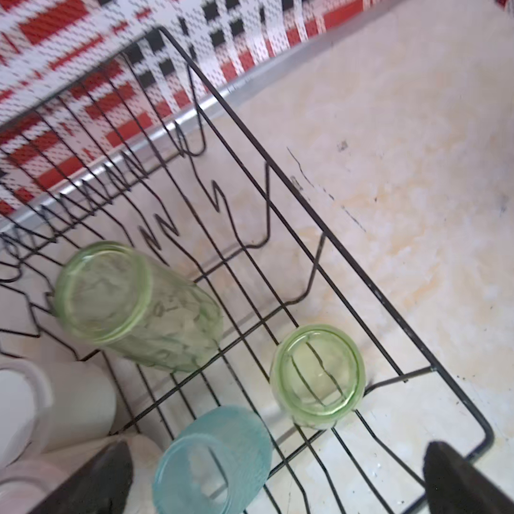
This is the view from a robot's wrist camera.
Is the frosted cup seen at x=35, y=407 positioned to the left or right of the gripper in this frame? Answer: Left
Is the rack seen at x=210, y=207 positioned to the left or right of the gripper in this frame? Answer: Left
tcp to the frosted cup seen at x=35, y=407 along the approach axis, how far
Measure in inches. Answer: 4.4 inches
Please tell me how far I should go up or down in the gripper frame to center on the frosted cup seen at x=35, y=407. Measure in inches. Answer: Down by 3.8 inches
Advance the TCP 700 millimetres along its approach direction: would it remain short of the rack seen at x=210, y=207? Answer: Nope
